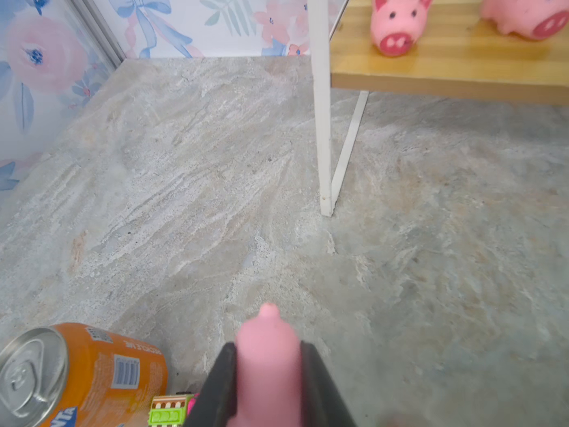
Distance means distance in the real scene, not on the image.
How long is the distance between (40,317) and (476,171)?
1.670ft

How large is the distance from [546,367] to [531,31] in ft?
0.72

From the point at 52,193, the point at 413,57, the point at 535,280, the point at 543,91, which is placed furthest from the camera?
the point at 52,193

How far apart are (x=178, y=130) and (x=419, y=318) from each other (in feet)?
1.30

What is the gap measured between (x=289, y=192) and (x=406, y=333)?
17.9cm

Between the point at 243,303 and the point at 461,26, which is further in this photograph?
the point at 243,303

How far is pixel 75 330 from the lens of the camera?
172 millimetres

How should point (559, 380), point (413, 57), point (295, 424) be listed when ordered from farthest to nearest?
point (559, 380) > point (413, 57) > point (295, 424)

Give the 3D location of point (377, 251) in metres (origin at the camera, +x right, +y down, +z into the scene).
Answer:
(0.092, 0.035, 0.282)

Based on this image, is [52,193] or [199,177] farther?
[52,193]

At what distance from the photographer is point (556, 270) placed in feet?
0.82

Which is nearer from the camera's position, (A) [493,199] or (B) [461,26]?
(B) [461,26]

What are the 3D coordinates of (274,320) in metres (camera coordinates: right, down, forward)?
(-0.004, 0.036, 0.100)

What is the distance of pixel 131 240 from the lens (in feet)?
1.09

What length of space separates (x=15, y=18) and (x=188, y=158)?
40.1 centimetres

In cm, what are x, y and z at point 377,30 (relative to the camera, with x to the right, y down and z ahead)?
(5.6, -10.4, 16.4)

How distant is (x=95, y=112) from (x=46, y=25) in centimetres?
17.7

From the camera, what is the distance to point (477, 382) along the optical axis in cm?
22.1

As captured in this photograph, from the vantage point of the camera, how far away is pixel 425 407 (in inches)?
8.58

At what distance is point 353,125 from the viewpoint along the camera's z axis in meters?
0.37

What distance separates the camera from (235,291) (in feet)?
0.92

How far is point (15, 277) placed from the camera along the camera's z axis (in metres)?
0.33

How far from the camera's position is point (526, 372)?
0.22 m
